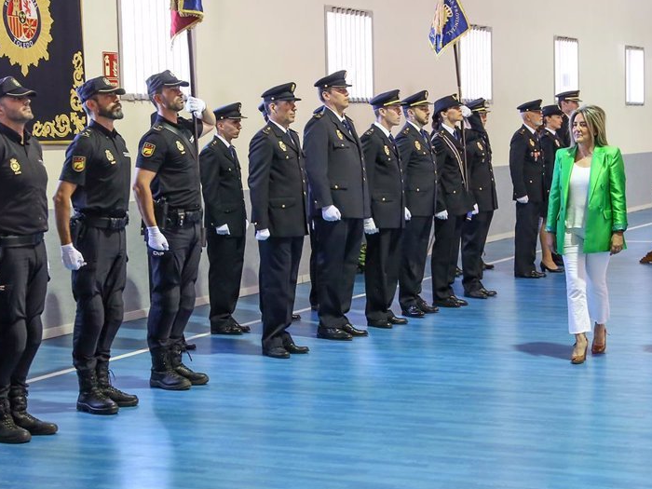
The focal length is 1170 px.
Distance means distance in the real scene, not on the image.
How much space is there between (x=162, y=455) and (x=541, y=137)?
7098 millimetres

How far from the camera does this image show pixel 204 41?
9472 mm

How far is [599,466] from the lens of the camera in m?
4.68

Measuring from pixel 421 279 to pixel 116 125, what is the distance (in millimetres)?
2572

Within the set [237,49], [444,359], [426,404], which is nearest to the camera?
[426,404]

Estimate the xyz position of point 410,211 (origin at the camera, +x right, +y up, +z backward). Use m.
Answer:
(0.64, 0.25, -8.88)

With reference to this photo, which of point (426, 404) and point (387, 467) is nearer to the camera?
point (387, 467)

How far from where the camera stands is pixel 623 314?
28.3 ft

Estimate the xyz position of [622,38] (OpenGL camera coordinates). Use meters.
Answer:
(4.53, 3.14, -17.70)

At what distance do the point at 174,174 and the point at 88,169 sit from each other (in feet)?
2.36

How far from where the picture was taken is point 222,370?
6.89 m

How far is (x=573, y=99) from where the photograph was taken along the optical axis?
12.2 metres

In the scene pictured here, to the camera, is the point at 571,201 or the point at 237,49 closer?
the point at 571,201

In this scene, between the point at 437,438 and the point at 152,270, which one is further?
the point at 152,270

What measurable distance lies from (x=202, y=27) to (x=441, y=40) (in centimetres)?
252

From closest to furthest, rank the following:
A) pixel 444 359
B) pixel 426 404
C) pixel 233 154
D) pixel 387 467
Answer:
pixel 387 467
pixel 426 404
pixel 444 359
pixel 233 154

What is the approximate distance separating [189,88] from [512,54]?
22.6ft

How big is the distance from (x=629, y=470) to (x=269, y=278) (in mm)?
3241

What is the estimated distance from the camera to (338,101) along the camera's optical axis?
7.79 metres

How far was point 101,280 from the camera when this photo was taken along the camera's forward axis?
5.77m

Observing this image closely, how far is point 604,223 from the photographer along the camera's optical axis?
665 cm

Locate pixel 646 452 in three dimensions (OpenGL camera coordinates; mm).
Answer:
(1342, -869, -4862)

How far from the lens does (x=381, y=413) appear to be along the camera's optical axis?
5.72 metres
